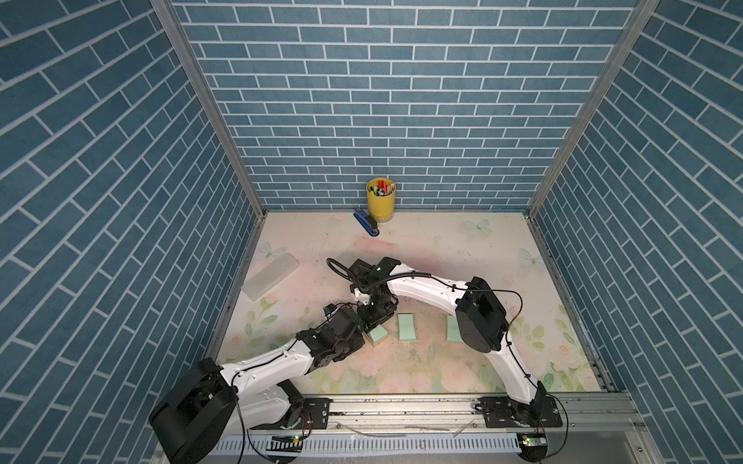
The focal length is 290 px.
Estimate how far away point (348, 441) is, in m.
0.720
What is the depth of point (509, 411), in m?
0.755
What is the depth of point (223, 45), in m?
0.787
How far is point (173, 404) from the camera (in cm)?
42.9
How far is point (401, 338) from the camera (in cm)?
86.2
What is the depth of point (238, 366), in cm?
48.0
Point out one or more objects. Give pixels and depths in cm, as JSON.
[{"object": "middle green lid box", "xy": [406, 323], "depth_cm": 89.2}, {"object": "blue stapler", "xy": [365, 220], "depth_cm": 115.0}, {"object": "aluminium front rail", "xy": [361, 430], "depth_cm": 73.2}, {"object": "yellow pen cup", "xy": [382, 208], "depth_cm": 114.5}]
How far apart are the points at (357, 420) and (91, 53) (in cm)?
98.8
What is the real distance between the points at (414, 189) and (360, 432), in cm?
85.2
